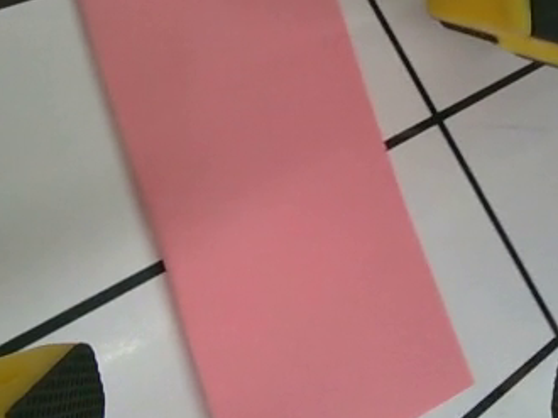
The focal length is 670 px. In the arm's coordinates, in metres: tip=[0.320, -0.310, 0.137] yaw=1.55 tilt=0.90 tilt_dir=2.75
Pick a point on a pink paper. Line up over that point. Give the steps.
Pink paper: pixel (318, 330)
Spot straight below the gripper: (151, 379)
Offset right in the picture ≈ 0.055 m
Offset up in the picture ≈ 0.015 m
Picture right, in the arm's axes = (cos(yaw), sin(yaw)) = (cos(1.55), sin(1.55)) = (0.021, 1.000)
Picture up, in the arm's axes = (-sin(yaw), cos(yaw)) = (-1.000, 0.021)
Move = offset right · picture right + offset up · picture up = 0.055 · (0.021, 1.000) + 0.015 · (-1.000, 0.021) = (-0.014, 0.055) m
New position = tip + move = (0.320, -0.310) + (-0.014, 0.055) = (0.306, -0.255) m
Distance to move = √((-0.014)² + 0.055²) = 0.057 m
Lined up before moving (within 0.02 m)? 0.057 ≥ 0.02, so no
